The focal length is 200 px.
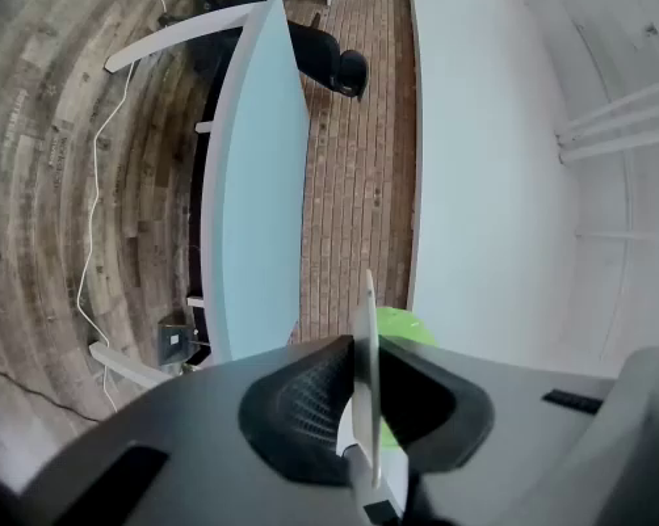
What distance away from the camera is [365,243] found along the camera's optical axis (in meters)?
1.129

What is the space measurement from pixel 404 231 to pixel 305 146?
0.754 metres

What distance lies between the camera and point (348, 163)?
1046 millimetres

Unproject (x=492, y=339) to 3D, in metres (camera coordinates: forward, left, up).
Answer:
(1.081, -1.123, -0.575)

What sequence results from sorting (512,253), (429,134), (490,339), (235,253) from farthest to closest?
(490,339) → (512,253) → (429,134) → (235,253)

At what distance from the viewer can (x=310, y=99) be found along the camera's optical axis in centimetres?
97.5

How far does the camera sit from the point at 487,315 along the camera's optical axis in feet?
3.440

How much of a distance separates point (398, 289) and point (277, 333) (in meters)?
0.756

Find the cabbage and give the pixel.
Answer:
[402,327]

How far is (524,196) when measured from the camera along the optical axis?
0.886 meters

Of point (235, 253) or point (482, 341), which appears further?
point (482, 341)

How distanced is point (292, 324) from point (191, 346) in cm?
77.0

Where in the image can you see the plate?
[365, 343]

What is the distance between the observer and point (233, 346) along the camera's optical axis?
0.416m

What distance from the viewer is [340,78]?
26.99 inches

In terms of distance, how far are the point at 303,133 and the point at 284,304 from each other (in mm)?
848

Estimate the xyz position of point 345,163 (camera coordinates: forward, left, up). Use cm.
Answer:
(104.6, -8.3, 57.3)

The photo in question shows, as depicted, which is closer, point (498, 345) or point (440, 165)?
point (440, 165)

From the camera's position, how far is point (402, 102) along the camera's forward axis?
951 millimetres
